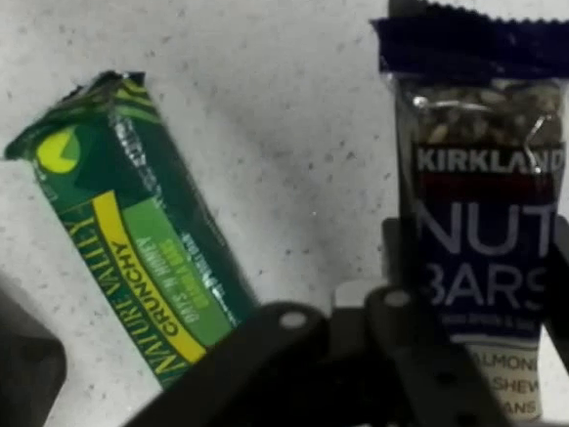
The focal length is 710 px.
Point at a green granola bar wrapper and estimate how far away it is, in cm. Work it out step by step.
Position in the image: (99, 150)
Edges: (85, 263), (196, 187)
Size in pixels = sqrt((196 - 85)^2 + (263 - 187)^2) = 135 px
Real size: about 4.2 cm
Distance = focal length * real size / size in pixels = 710 * 4.2 / 135 = 22.1 cm
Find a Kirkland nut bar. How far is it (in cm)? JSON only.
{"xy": [481, 72], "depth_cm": 13.5}
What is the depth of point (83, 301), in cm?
25.7
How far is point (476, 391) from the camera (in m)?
0.093
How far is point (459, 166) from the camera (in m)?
0.140
